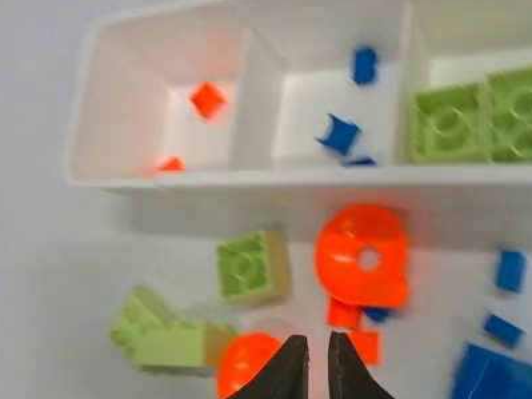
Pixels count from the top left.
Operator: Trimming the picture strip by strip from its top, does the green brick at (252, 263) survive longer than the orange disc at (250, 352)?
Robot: no
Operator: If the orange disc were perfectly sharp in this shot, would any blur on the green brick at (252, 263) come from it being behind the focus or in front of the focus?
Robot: behind the focus
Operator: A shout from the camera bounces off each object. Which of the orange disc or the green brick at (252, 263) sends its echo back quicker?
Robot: the orange disc
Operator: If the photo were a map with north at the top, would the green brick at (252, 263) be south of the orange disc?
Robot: no
